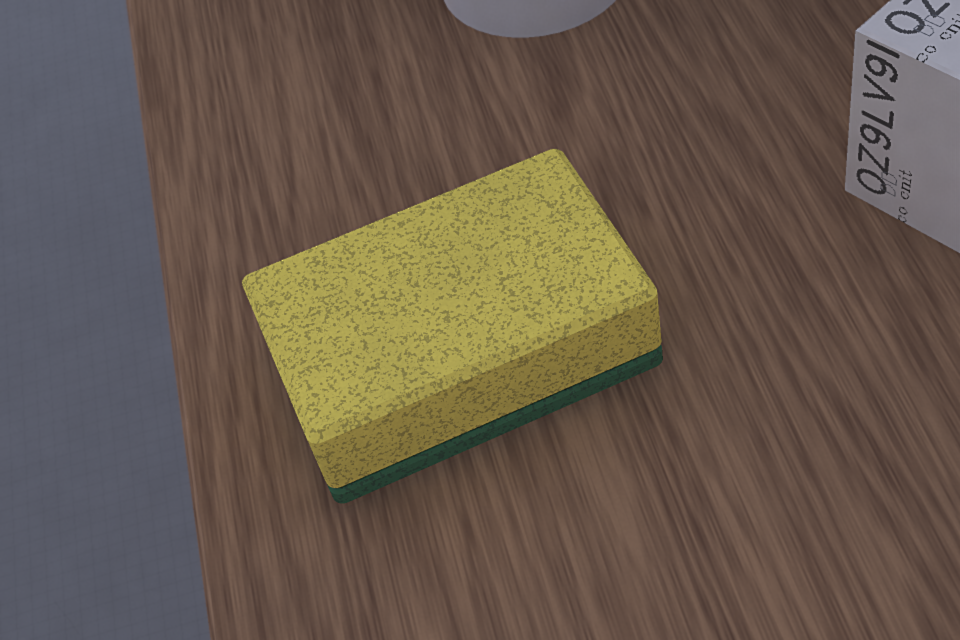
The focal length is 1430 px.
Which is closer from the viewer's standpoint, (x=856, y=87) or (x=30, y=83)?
(x=856, y=87)

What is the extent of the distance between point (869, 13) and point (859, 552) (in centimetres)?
17.7

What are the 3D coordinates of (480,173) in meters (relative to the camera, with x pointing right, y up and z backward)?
(0.000, 0.041, -0.399)

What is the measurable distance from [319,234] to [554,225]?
0.261 feet

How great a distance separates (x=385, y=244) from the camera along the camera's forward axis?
1.144ft

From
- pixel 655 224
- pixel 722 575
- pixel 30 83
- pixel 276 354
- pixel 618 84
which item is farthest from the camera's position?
pixel 30 83

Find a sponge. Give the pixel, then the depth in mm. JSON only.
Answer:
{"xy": [455, 322], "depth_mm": 330}

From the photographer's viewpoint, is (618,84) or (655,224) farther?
(618,84)

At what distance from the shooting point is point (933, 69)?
1.056 ft

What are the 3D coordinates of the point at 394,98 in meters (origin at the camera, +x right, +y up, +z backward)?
(-0.025, 0.066, -0.424)

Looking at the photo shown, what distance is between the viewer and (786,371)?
34.3 cm

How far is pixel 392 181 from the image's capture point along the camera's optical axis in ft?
1.32

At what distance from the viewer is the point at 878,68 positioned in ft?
1.10

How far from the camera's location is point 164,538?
3.664 feet

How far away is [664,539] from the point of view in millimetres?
320

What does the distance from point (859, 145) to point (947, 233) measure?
0.03m

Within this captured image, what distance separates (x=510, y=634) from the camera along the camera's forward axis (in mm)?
311
